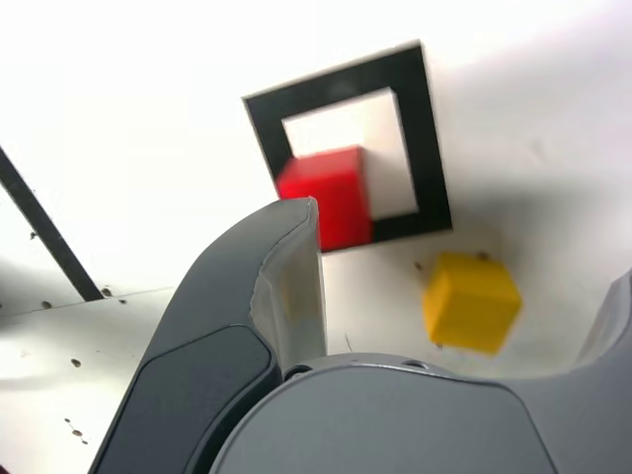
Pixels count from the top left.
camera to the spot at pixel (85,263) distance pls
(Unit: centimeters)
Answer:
Approx. 29.0 centimeters
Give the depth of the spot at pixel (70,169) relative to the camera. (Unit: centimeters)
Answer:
Approx. 25.2 centimeters
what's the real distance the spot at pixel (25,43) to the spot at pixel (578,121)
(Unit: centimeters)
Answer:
Approx. 30.2 centimeters
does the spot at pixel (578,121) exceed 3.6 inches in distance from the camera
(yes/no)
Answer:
Yes
